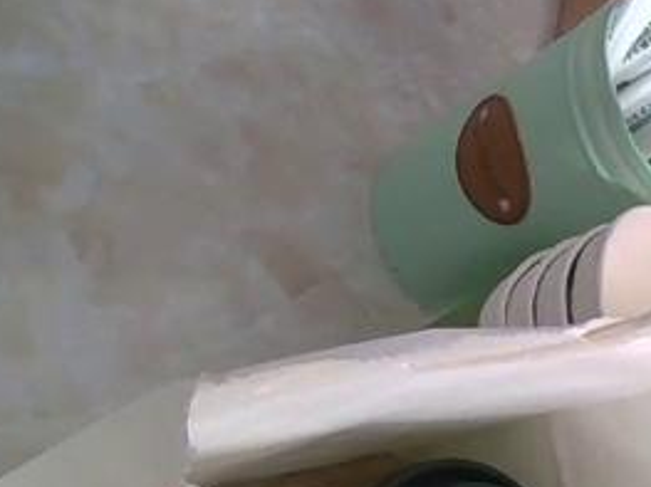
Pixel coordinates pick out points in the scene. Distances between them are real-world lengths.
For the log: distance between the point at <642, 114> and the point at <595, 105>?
approximately 7.3 cm
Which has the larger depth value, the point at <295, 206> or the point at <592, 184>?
the point at <295, 206>
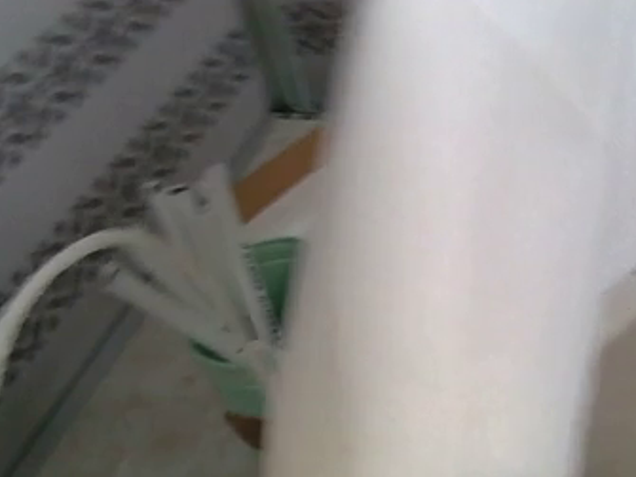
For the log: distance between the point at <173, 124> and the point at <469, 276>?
approximately 73.3 cm
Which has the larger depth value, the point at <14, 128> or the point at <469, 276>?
the point at <14, 128>
